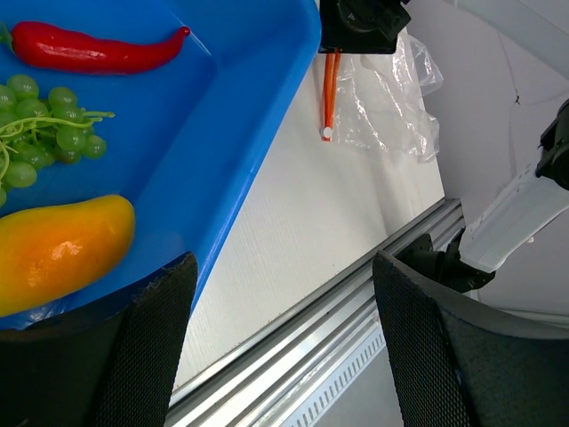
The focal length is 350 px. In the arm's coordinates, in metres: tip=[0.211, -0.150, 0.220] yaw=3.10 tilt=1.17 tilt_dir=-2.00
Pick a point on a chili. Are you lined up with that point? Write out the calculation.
Chili: pixel (89, 52)
Spot straight below the gripper: (152, 257)
Gap right in the picture ≈ -0.046 m
Gap up in the picture ≈ 0.160 m
Picture right, in the arm's axes = (cos(yaw), sin(yaw)) = (cos(3.10), sin(3.10)) = (-0.999, 0.042)
Picture up, in the arm's axes = (-sin(yaw), cos(yaw)) = (-0.042, -0.999)
Move = gap right × picture right + gap up × picture up = -0.046 × (-0.999, 0.042) + 0.160 × (-0.042, -0.999) = (0.039, -0.162) m
Goal = tip + move = (0.211, -0.150) + (0.039, -0.162) = (0.250, -0.312) m
Length of the move = √(0.039² + (-0.162)²) = 0.167 m
Lined up (within 0.02 m)? 0.167 ≥ 0.02, so no
